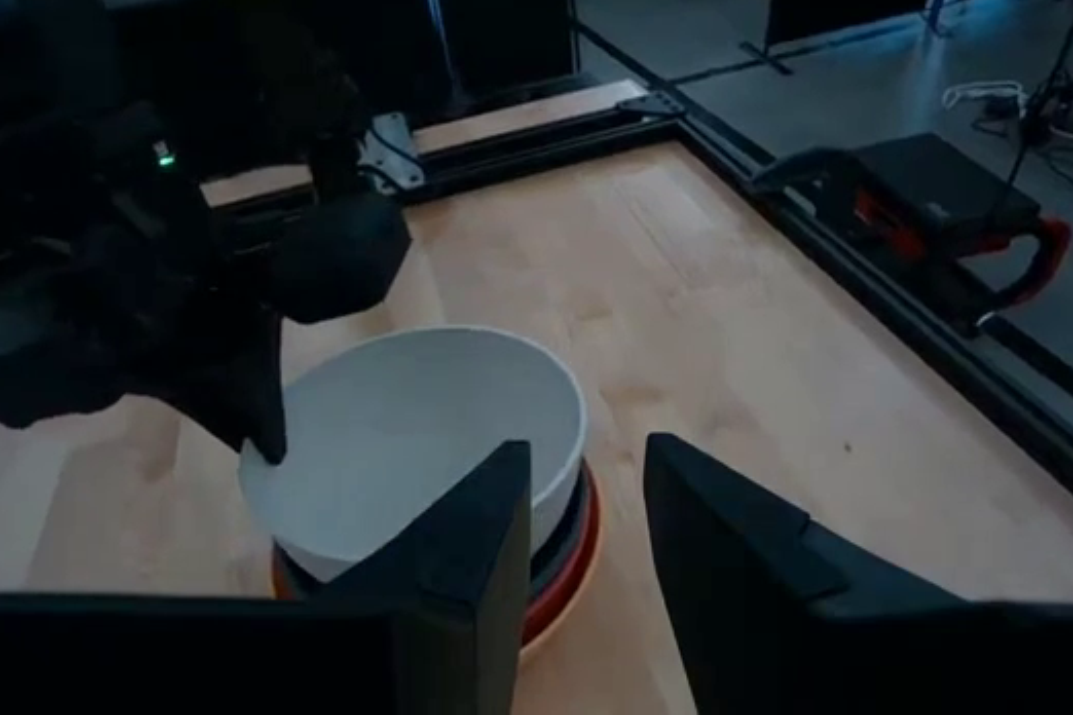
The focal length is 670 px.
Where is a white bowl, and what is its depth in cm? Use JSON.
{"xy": [412, 405], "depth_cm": 34.6}
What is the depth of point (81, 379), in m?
0.224
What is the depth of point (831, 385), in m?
0.448
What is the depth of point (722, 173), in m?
0.662
